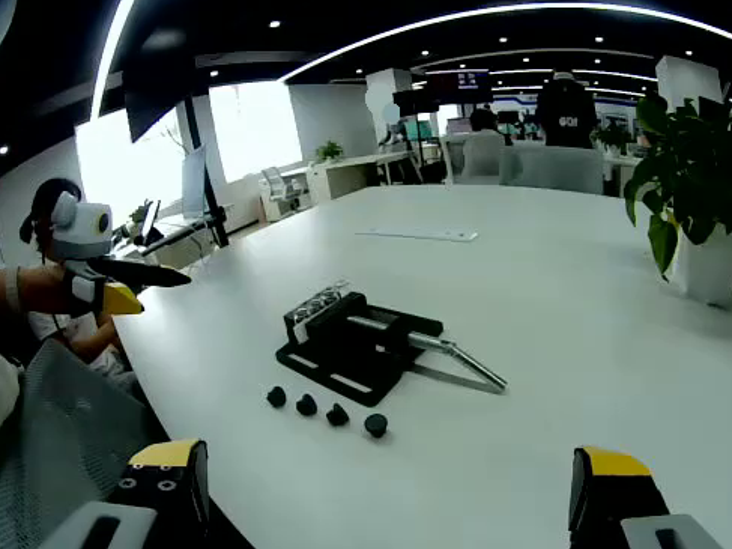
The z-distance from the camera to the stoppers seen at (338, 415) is 25 cm.
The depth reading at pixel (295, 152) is 534 cm.
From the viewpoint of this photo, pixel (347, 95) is 581 cm away.
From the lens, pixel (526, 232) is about 60 cm away.
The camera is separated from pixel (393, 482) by 19 cm.
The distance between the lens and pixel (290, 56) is 407 cm.
